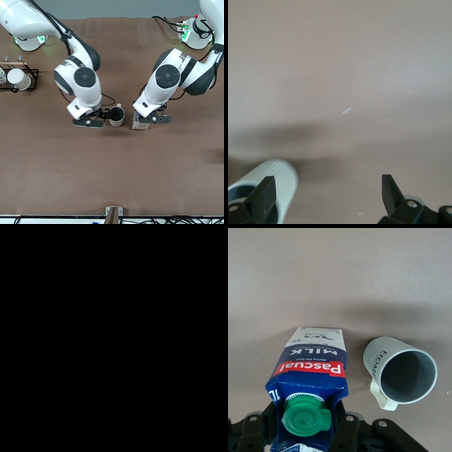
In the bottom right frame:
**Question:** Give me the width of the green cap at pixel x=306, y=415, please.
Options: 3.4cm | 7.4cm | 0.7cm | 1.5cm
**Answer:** 3.4cm

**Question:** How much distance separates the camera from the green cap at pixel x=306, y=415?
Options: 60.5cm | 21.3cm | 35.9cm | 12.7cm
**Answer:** 12.7cm

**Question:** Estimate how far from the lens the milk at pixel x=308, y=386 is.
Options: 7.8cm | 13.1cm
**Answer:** 13.1cm

